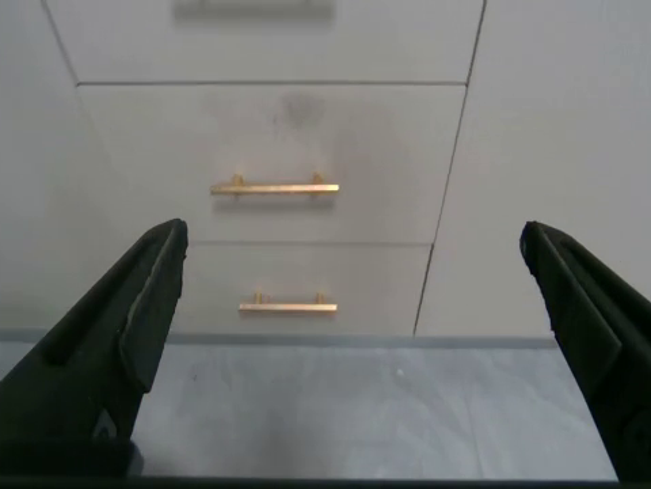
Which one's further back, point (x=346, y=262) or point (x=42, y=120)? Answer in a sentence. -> Ranking point (x=346, y=262) and point (x=42, y=120) by depth, the farther comes out as point (x=346, y=262).
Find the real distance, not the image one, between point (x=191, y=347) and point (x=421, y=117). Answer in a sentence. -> Going straight from point (x=191, y=347) to point (x=421, y=117) covers 0.633 meters.
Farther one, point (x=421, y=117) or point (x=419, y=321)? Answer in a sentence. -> Ranking point (x=421, y=117) and point (x=419, y=321) by depth, the farther comes out as point (x=419, y=321).
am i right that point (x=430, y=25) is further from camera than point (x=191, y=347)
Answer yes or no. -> No.
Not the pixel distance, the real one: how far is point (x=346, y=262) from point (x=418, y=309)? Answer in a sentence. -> The 3D distance between point (x=346, y=262) and point (x=418, y=309) comes to 0.191 meters.
